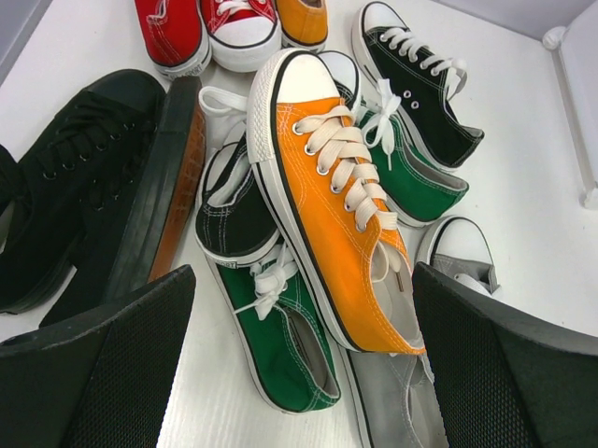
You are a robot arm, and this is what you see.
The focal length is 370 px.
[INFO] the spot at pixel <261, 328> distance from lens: 0.297 m
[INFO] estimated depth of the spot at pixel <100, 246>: 0.275 m
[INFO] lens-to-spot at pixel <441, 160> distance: 0.428 m
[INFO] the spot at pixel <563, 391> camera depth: 0.060 m
